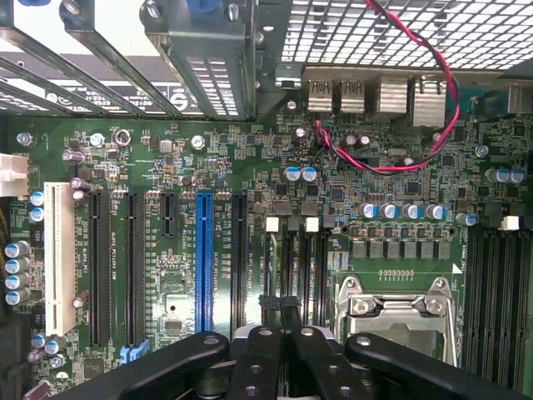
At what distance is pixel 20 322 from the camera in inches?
7.29

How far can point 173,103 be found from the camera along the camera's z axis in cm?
16.0

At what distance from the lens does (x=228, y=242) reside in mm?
196

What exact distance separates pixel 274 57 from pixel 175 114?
67mm

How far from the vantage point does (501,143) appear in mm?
199

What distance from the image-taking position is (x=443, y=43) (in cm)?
13.1

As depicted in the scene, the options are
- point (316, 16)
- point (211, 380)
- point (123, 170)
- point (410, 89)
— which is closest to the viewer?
point (211, 380)

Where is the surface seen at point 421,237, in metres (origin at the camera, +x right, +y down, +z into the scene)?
(0.095, 0.021, 0.198)

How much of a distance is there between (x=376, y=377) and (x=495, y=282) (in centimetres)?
15.6

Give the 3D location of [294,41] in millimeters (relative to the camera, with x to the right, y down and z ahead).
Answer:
(11, -66, 131)

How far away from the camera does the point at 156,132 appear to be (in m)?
0.19

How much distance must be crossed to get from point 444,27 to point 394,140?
0.08 metres

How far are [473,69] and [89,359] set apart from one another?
0.27 m

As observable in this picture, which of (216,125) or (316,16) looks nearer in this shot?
(316,16)

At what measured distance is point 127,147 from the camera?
0.19 metres

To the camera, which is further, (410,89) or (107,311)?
(107,311)

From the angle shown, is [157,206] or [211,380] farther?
[157,206]

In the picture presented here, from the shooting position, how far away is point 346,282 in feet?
0.65

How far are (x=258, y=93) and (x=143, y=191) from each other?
87mm

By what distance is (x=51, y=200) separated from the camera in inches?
7.01

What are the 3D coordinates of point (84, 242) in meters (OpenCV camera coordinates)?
(-0.107, 0.023, 0.193)

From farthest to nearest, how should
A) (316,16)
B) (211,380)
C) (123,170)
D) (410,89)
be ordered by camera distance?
1. (123,170)
2. (410,89)
3. (316,16)
4. (211,380)

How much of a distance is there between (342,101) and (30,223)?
192 millimetres
